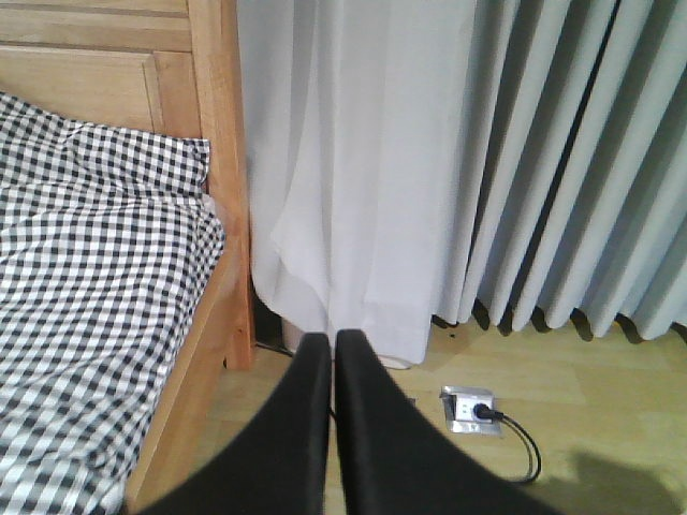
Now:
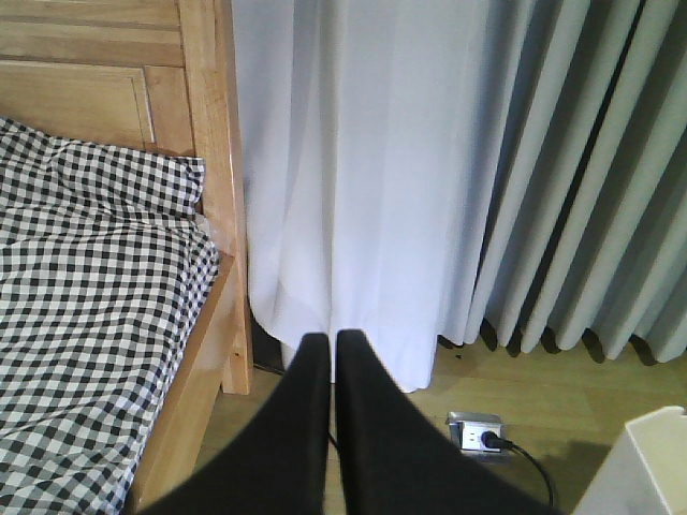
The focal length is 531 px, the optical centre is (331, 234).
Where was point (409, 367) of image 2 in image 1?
[405, 345]
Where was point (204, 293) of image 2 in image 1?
[211, 266]
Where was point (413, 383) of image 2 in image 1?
[409, 359]
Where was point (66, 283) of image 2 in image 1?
[83, 252]
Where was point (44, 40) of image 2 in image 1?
[60, 27]
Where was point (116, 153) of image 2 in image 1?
[127, 135]
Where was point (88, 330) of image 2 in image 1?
[106, 294]
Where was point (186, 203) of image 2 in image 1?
[193, 182]
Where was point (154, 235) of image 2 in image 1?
[164, 210]
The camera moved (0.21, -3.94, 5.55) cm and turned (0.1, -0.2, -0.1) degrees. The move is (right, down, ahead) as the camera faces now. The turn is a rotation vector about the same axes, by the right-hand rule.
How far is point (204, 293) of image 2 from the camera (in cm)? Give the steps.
Match in image 1: (211, 266)
Lens distortion: small
With the camera's turn undone = (211, 266) rotated by (-0.1, 0.2, 0.1) degrees = (213, 267)
Disparity in y = 267 - 293 = -26 px
Pixels from centre = 267 - 234 = 33 px
Depth = (focal length · move down - pixels from centre · move ahead) / disparity = (531 · (-3.94) - 33 · 5.55) / (-26) = (-2092.14 - 183.15) / (-26) = -2275.29 / (-26) = 87.5 cm
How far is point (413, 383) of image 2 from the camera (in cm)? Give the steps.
Match in image 1: (409, 359)
Lens distortion: small
With the camera's turn undone = (409, 359) rotated by (-0.1, 0.2, 0.1) degrees = (411, 360)
Disparity in y = 360 - 383 = -23 px
Pixels from centre = 360 - 234 = 126 px
Depth = (focal length · move down - pixels from centre · move ahead) / disparity = (531 · (-3.94) - 126 · 5.55) / (-23) = (-2092.14 - 699.3) / (-23) = -2791.44 / (-23) = 121.4 cm
